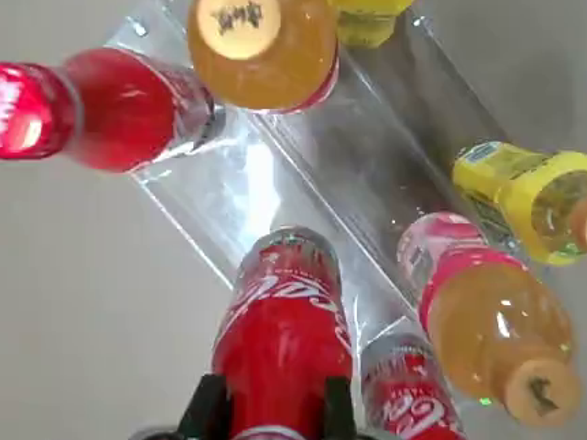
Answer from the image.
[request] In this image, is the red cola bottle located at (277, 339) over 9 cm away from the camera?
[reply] Yep.
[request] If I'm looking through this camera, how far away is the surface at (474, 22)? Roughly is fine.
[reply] About 18 in.
